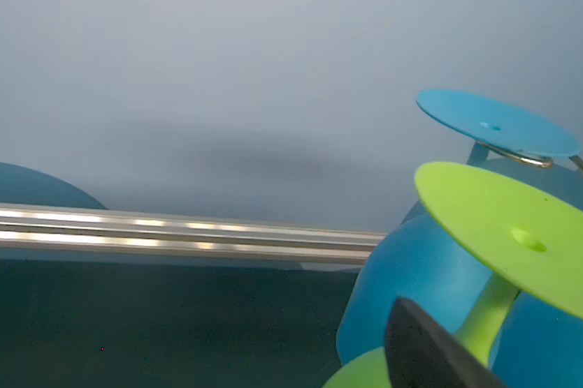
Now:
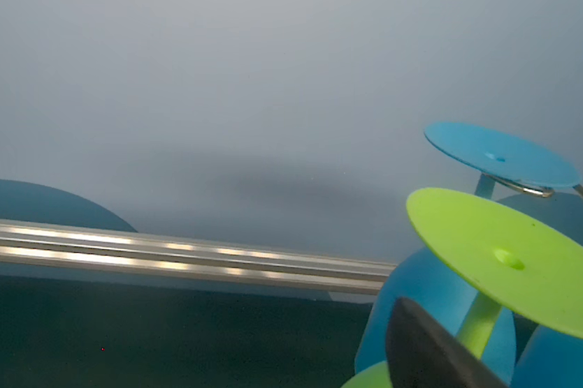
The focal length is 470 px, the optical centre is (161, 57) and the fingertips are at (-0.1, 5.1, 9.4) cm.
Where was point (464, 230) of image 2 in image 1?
[479, 209]
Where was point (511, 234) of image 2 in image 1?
[526, 212]
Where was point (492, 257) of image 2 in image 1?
[511, 239]
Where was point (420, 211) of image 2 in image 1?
[431, 189]
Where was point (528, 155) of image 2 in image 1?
[524, 124]
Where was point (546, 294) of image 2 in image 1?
[572, 279]
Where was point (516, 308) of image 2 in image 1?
[541, 295]
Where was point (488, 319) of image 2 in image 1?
[502, 306]
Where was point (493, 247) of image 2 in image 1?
[510, 227]
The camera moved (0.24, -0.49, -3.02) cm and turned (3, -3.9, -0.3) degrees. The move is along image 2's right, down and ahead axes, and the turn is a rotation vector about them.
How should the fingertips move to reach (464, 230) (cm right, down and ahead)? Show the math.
In image 1: (479, 209)
Lens distortion: small
Without the rotation = (479, 209) rotated by (-3, 3.9, 0.3) degrees = (534, 247)
Disparity in x = 534 - 464 = 70 px
Pixels from centre = 534 - 161 = 373 px
Depth = (focal length * move right - pixels from centre * move ahead) / disparity = (470 * 0.24 - 373 * (-3.02)) / 70 = (112.8 - (-1126.46)) / 70 = 1239.26 / 70 = 17.7 cm
Right of the camera: about 11.4 cm
Down from the camera: about 6.0 cm
From the fingertips = (right, down, depth) - fingertips = (11.4, 6.0, 17.7) - (-0.1, 5.1, 9.4) = (11.5, 0.9, 8.3) cm
Would closing now pinch that exact spot? no
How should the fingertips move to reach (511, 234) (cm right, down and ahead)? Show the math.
In image 1: (526, 212)
Lens distortion: small
Without the rotation = (526, 212) rotated by (-3, 3.9, 0.3) degrees = (587, 252)
Disparity in x = 587 - 511 = 76 px
Pixels from centre = 587 - 161 = 426 px
Depth = (focal length * move right - pixels from centre * move ahead) / disparity = (470 * 0.24 - 426 * (-3.02)) / 76 = (112.8 - (-1286.52)) / 76 = 1399.32 / 76 = 18.4 cm
Right of the camera: about 13.7 cm
Down from the camera: about 6.4 cm
From the fingertips = (right, down, depth) - fingertips = (13.7, 6.4, 18.4) - (-0.1, 5.1, 9.4) = (13.8, 1.3, 9.0) cm
Would closing now pinch that exact spot? no
